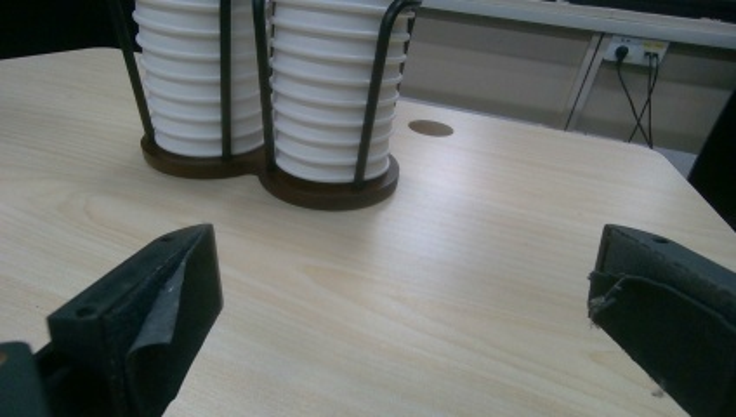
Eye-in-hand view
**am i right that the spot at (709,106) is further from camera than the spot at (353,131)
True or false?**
True.

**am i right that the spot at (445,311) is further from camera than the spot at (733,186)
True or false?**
False.

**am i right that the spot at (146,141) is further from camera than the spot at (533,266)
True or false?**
True.

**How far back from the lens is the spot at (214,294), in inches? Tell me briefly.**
Close to 3.5 inches.

